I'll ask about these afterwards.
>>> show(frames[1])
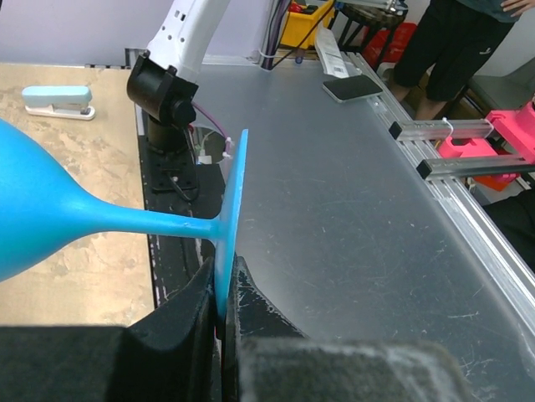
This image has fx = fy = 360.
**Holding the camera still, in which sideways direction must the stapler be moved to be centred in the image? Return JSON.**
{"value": "right"}

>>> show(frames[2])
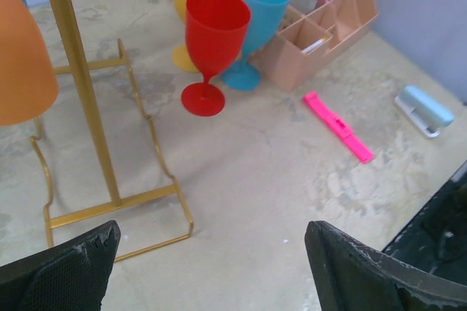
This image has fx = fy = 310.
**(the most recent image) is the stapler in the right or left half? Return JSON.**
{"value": "right"}

